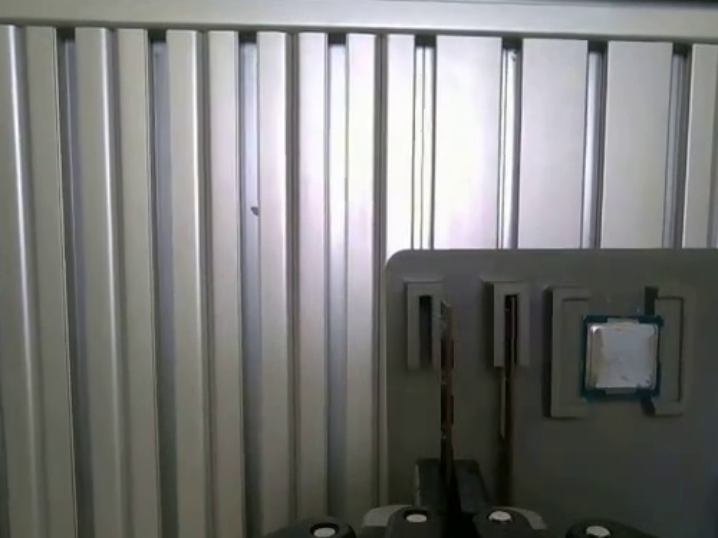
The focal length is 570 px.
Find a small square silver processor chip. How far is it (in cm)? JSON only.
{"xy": [622, 345], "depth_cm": 24.6}
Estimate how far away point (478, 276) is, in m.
0.251
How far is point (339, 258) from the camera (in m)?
0.259
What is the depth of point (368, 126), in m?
0.254
